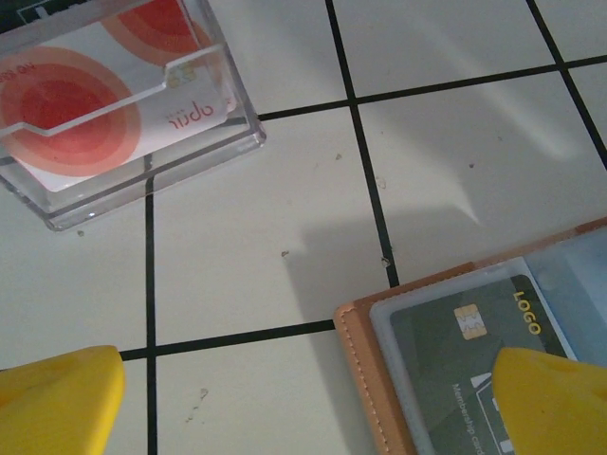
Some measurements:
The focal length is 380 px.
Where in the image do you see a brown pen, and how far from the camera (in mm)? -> I'd need a view that shows the brown pen, and this one doesn't.
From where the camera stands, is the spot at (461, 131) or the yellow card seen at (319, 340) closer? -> The camera can't see the yellow card from here.
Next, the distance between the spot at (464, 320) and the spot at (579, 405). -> ~68 millimetres
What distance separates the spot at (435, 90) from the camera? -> ~177 millimetres
